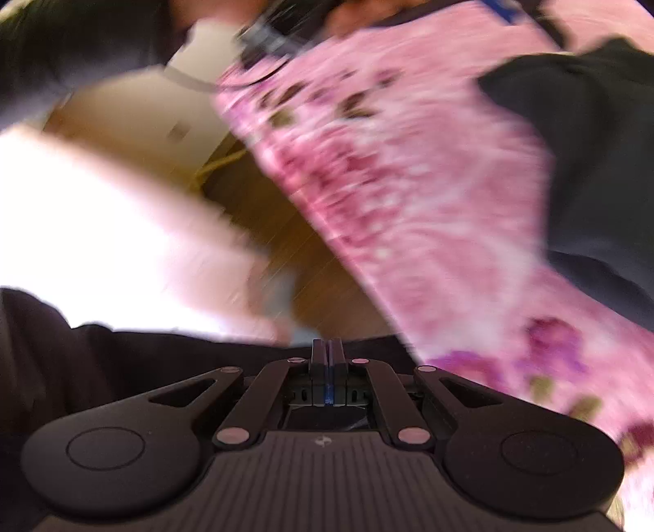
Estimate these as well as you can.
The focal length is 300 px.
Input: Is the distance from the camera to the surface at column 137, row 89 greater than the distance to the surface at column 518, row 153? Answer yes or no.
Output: yes
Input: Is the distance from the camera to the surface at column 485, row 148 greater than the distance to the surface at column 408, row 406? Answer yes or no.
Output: yes
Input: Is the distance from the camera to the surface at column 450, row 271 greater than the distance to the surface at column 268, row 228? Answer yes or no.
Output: no
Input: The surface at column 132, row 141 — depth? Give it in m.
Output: approximately 1.315 m
